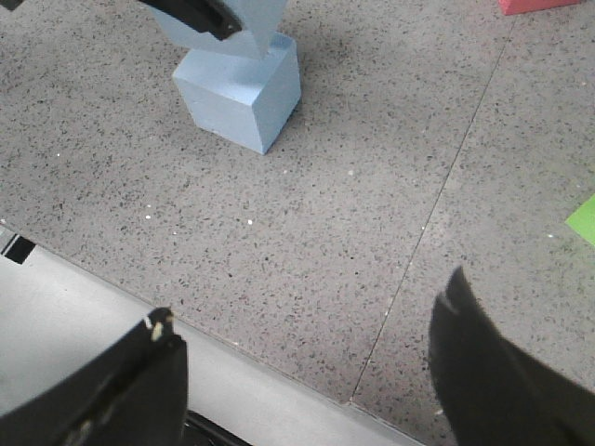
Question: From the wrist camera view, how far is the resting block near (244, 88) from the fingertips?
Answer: ~21.0 cm

